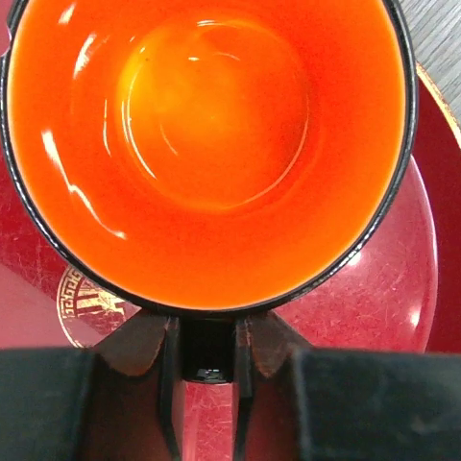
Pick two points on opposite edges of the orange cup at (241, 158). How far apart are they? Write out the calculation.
Actual span ≈ 8.7 cm
Opposite edges: (6, 158), (407, 158)
Span in pixels = 407 - 6 = 401 px
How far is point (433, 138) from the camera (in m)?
0.153
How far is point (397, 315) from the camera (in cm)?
19.0
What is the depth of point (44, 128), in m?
0.098
